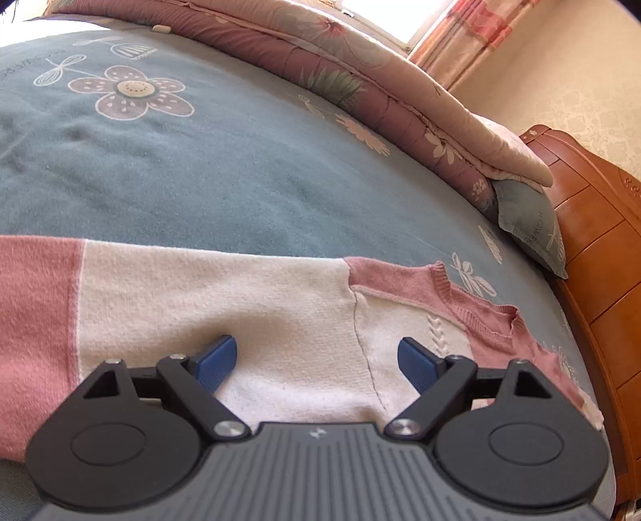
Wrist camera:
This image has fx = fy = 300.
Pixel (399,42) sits 1757mm from the camera.
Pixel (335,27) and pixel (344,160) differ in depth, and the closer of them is pixel (344,160).
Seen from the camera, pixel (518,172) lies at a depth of 800mm.
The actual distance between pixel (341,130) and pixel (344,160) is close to 151mm.
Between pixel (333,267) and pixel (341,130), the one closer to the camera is pixel (333,267).
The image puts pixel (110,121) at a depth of 209mm.
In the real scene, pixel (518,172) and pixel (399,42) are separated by 1731mm, point to point.
